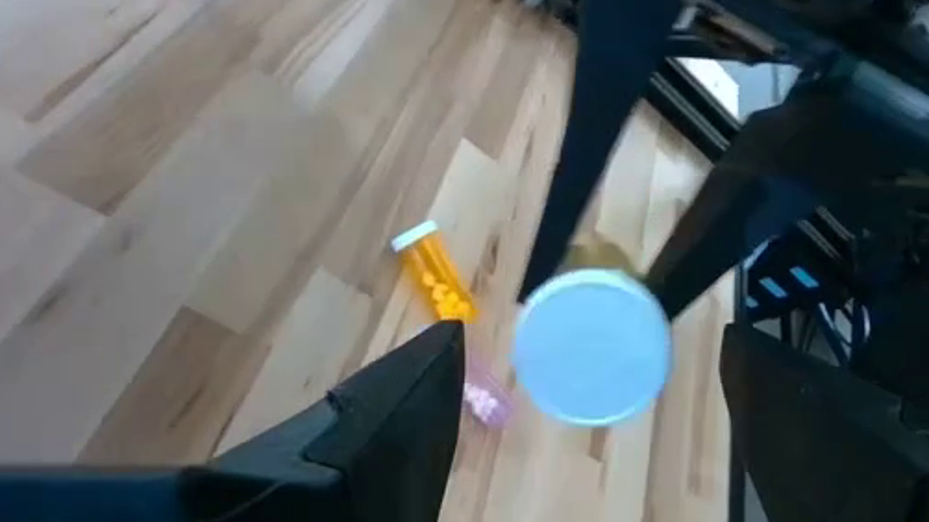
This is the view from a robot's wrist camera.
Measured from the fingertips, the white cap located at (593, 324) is 9 millimetres away.
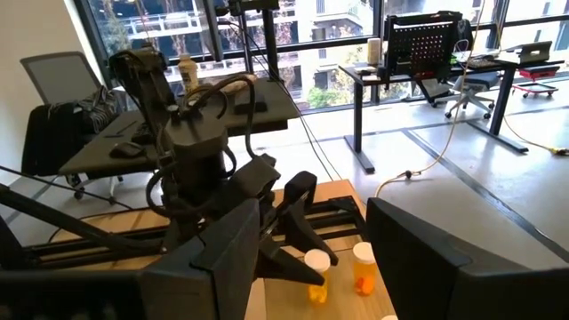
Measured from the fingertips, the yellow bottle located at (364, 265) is 237 millimetres away.
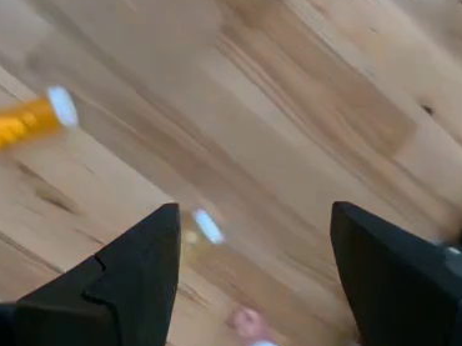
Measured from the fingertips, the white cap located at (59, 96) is 221 millimetres away.
